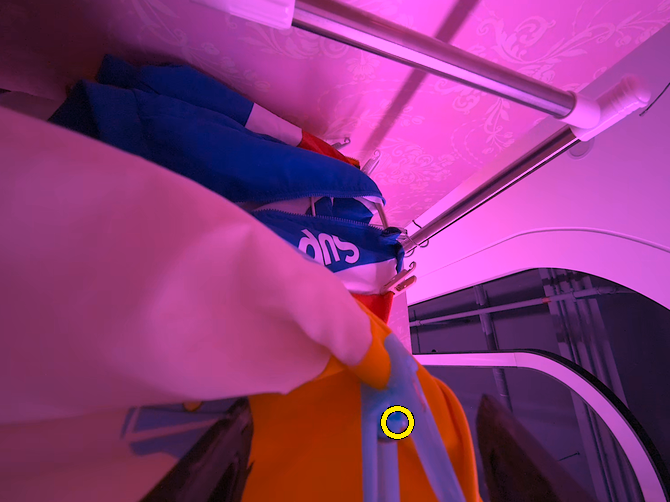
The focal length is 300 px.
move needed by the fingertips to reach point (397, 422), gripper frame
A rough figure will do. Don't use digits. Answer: One centimetre to the right, zero centimetres down and zero centimetres back
